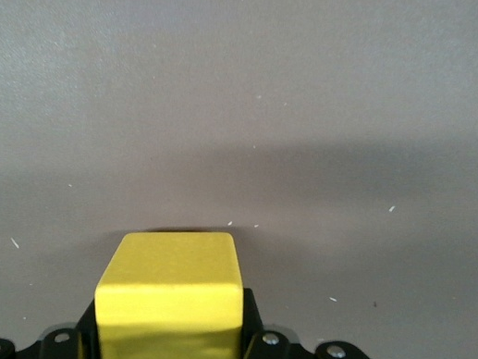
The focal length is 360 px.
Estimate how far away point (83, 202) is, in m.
0.179
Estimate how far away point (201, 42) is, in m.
0.164
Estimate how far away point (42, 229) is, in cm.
18.3
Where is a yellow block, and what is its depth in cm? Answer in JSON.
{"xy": [169, 290], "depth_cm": 11.7}
